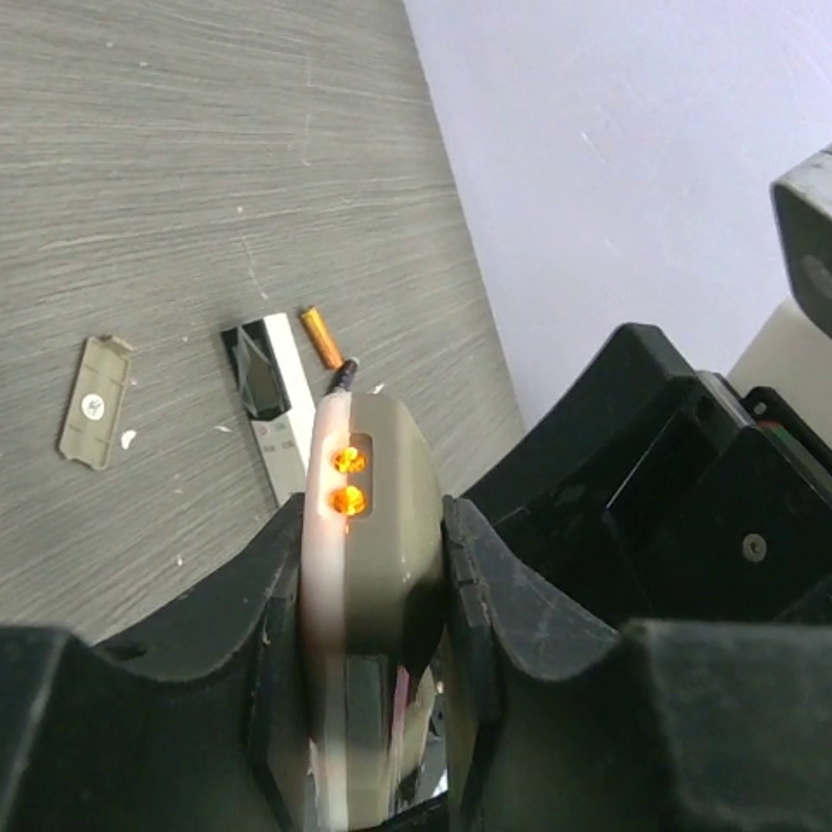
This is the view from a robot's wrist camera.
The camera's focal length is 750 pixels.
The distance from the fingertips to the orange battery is 34 cm.
